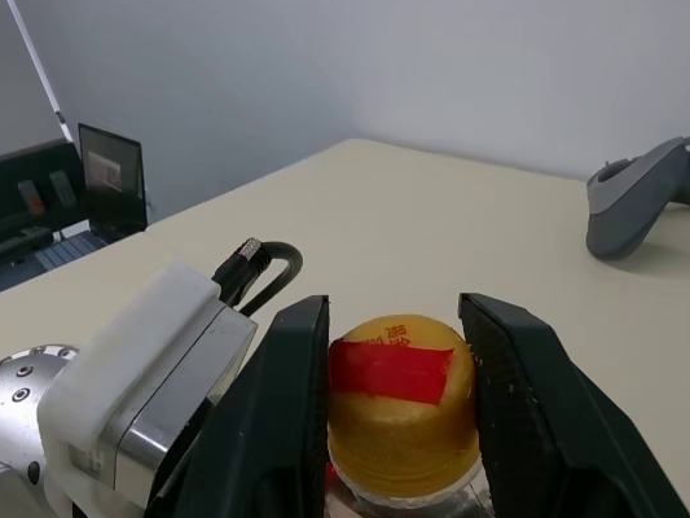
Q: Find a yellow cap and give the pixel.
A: x=399, y=405
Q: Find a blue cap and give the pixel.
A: no blue cap visible
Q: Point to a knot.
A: no knot visible
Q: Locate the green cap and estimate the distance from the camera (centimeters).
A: not in frame
